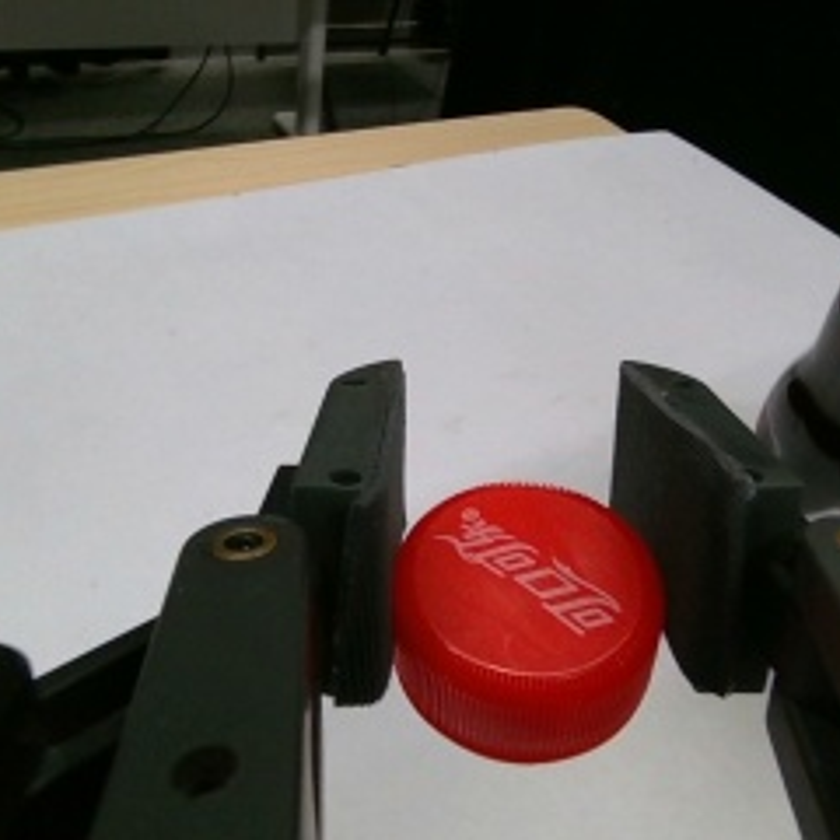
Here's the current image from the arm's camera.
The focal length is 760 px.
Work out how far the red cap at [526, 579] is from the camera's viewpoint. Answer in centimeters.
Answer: 8.4 cm.
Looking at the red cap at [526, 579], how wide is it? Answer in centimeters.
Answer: 2.8 cm.
